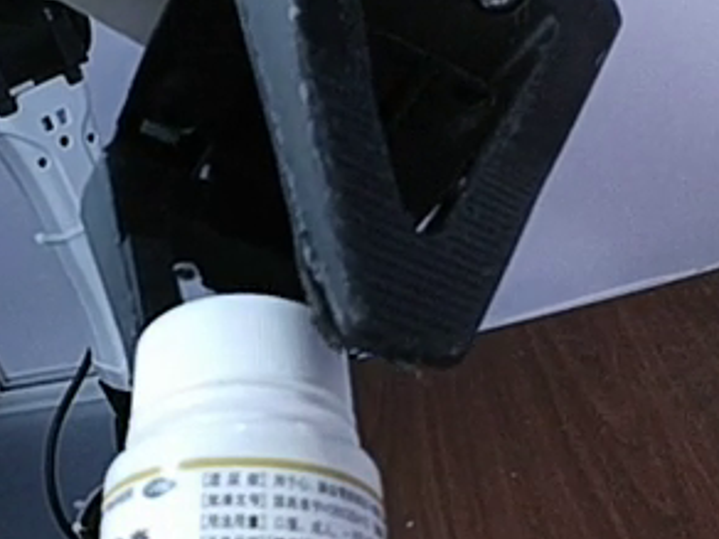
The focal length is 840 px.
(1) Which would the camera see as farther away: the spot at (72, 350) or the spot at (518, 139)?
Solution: The spot at (72, 350)
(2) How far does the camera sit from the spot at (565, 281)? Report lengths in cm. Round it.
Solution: 80 cm
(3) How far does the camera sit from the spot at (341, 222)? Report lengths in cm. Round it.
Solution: 9 cm
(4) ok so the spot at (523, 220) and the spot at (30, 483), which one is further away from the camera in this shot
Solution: The spot at (30, 483)
